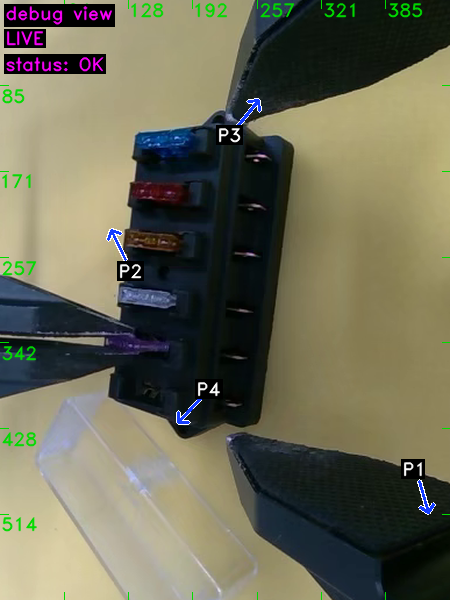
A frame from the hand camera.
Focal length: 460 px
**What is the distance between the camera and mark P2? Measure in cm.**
19.2

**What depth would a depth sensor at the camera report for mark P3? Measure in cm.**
9.6

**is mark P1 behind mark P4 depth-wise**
Nope

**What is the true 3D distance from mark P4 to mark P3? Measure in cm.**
9.4

